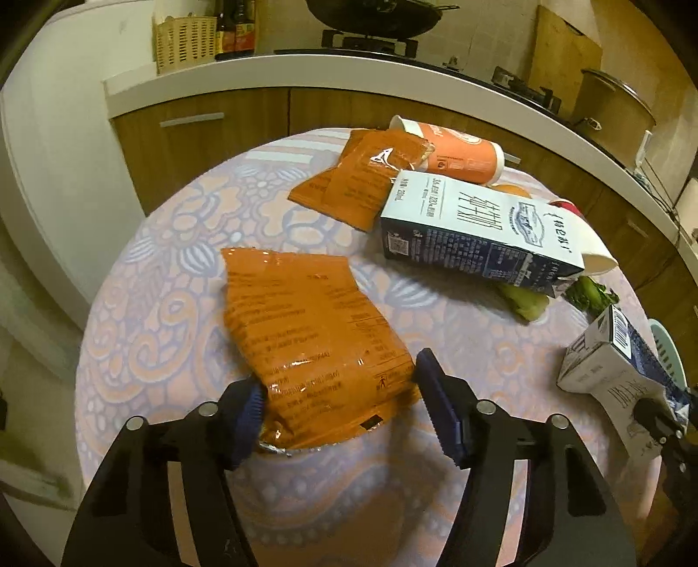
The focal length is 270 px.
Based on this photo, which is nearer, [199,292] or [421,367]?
[421,367]

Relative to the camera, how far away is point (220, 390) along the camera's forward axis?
0.112 meters

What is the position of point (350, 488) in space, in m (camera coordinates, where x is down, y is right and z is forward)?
(0.087, 0.000, 0.093)

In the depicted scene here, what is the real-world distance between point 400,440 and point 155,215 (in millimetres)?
241

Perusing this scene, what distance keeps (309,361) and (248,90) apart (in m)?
0.404

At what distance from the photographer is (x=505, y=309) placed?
162 mm

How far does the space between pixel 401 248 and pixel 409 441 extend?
107mm

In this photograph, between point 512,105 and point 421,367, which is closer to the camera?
point 421,367

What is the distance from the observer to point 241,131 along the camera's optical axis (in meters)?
0.354

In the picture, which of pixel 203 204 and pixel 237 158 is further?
pixel 237 158

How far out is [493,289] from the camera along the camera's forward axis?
0.171 m

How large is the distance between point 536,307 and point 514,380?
5.2 cm

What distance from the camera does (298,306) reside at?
0.375 feet

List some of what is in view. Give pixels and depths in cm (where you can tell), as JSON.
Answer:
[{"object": "kitchen counter", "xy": [305, 74], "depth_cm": 27.5}, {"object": "orange cup", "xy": [454, 152], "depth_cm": 21.6}, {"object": "wok", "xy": [370, 16]}, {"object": "orange snack wrapper", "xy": [305, 332], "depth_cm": 10.6}]

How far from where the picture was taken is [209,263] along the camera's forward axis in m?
0.155

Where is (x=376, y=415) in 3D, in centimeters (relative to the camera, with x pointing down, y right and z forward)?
(5.5, 1.2, 10.8)

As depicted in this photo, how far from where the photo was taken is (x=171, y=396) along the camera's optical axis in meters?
0.104

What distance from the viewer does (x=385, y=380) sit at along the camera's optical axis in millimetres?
105
